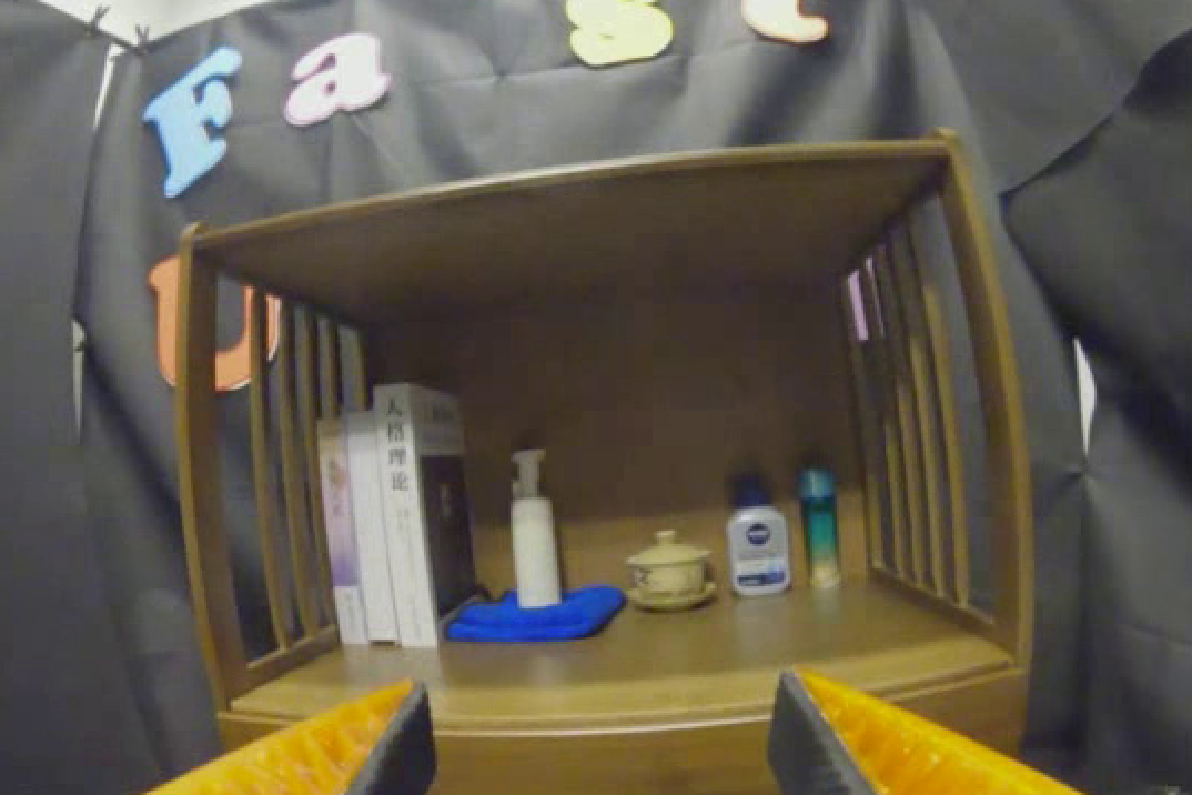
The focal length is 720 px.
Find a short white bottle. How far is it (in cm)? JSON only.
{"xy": [753, 522], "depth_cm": 69.9}
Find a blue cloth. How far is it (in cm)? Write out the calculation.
Location: (487, 622)
Opposite edges: (450, 620), (617, 611)
Span in the image = √((617 − 450)² + (620 − 611)²) = 167 px
Real span ≈ 15.5 cm
Distance = focal length × real span / span in the image = 720 × 15.5 / 167 = 66.8 cm
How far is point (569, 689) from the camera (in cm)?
46.9
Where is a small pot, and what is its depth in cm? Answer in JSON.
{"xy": [675, 562], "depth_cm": 66.2}
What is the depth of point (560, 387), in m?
0.770
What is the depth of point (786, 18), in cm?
116.6
